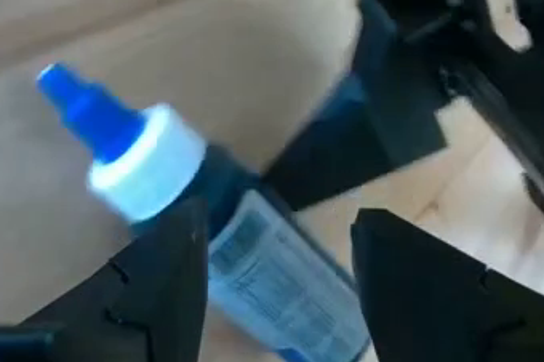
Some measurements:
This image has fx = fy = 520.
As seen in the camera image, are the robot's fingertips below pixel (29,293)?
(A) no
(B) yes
A
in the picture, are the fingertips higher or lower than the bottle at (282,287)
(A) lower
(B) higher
B
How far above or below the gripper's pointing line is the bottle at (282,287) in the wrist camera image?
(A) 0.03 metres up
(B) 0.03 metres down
B
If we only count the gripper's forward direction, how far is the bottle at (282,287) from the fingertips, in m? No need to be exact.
0.02 metres
